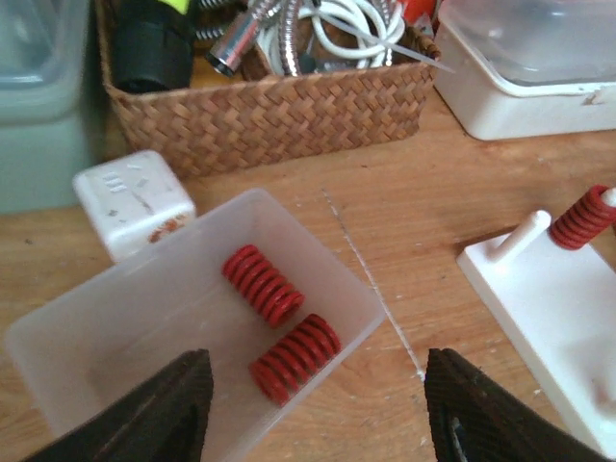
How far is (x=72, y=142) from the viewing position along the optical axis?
0.741 feet

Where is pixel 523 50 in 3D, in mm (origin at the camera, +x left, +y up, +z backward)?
(-186, 165, -330)

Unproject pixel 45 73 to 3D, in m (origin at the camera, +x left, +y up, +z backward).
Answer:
(0.138, 0.083, -0.190)

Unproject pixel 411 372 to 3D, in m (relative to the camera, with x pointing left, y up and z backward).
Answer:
(-0.065, -0.092, -0.251)

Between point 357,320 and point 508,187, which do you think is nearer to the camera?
point 357,320

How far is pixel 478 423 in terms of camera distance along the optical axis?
0.063 meters

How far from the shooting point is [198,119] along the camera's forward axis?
0.865 ft

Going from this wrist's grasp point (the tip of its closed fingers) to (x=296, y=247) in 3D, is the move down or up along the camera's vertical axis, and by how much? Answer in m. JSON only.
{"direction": "up", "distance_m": 0.026}

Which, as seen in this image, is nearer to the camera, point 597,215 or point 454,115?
point 597,215

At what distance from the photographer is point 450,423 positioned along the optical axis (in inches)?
3.11

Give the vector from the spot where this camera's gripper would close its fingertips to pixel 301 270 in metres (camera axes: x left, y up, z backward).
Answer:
(0.009, 0.012, -0.139)

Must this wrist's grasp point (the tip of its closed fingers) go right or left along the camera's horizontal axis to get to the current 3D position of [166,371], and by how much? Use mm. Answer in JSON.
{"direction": "left", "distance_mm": 31}

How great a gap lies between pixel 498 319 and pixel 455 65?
0.275 meters

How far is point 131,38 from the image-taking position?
0.774 ft

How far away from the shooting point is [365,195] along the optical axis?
336 millimetres

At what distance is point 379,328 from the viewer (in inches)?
10.47

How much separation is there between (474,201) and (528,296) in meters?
0.107

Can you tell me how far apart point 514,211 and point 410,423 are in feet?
0.747

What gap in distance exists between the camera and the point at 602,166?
42.0 centimetres

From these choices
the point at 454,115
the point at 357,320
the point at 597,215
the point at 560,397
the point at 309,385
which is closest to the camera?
the point at 309,385

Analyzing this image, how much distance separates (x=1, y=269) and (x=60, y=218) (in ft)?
0.160

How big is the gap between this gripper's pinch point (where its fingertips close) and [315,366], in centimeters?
12.4

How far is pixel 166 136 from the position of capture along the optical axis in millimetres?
265

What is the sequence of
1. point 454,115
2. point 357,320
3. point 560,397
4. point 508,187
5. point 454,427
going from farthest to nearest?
1. point 454,115
2. point 508,187
3. point 560,397
4. point 357,320
5. point 454,427

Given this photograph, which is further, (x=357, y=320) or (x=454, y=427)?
(x=357, y=320)

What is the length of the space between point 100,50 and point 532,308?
363mm

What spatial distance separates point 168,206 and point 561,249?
31.2cm
